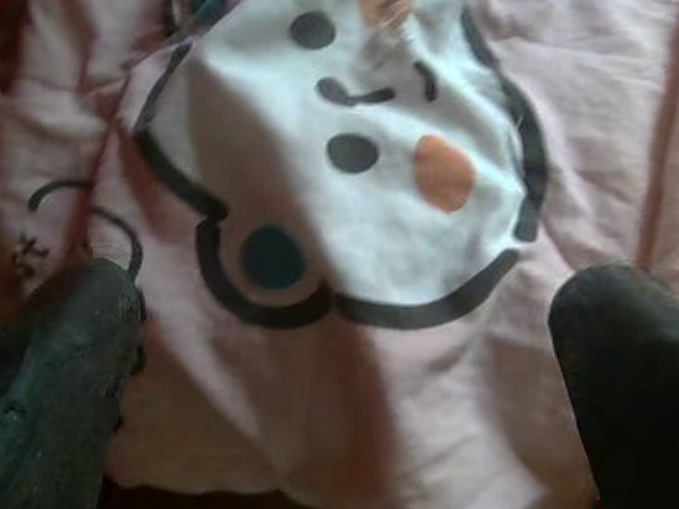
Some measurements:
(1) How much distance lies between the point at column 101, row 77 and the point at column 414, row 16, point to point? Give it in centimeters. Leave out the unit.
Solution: 15.2
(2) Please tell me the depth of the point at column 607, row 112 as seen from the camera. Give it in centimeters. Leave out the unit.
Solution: 30.7
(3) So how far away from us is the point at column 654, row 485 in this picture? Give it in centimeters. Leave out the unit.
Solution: 7.7
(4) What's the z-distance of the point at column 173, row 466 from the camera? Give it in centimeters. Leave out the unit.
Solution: 31.7
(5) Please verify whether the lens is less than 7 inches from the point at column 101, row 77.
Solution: no
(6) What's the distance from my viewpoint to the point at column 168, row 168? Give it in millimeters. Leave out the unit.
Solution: 278
